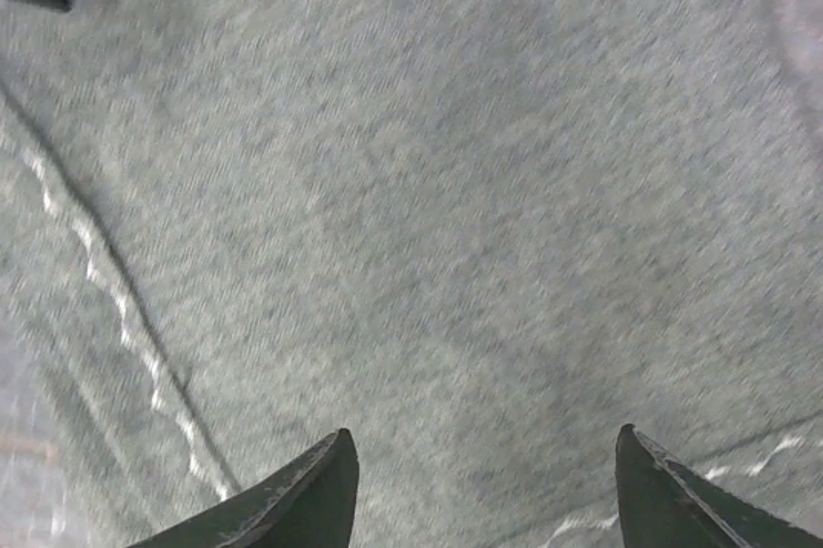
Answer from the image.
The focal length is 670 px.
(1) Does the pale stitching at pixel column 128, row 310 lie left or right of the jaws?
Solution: left
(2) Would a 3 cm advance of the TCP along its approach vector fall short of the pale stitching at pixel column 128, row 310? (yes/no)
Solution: yes
